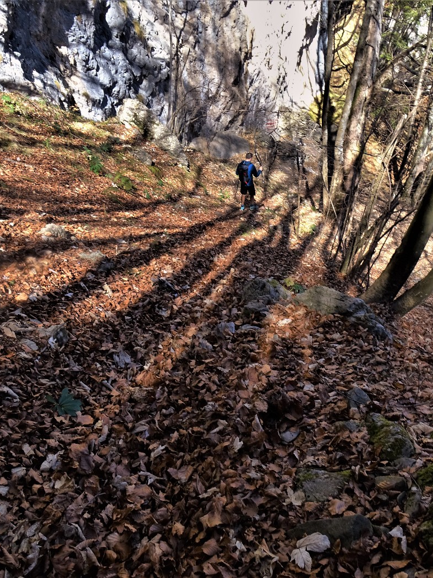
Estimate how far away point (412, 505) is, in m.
2.873
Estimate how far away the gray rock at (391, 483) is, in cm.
308.6
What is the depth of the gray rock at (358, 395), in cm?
434.8
